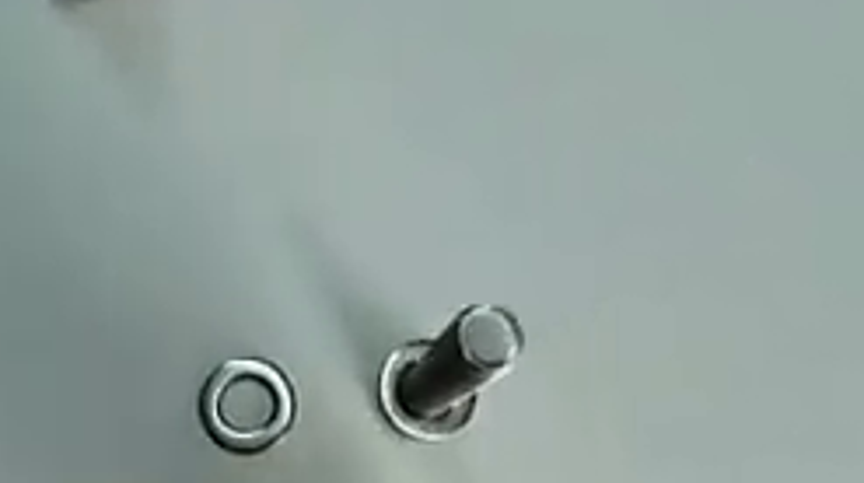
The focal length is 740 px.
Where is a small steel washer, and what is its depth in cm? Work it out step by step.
Pixel: (246, 372)
Opposite edges: (248, 358), (248, 453)
Apparent span = 453 - 358 = 95 px
Actual span: about 1.9 cm
Depth = focal length * actual span / apparent span = 740 * 1.9 / 95 = 14.8 cm
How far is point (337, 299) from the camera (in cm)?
15.4
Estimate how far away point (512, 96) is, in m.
0.167
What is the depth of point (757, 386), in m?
0.151
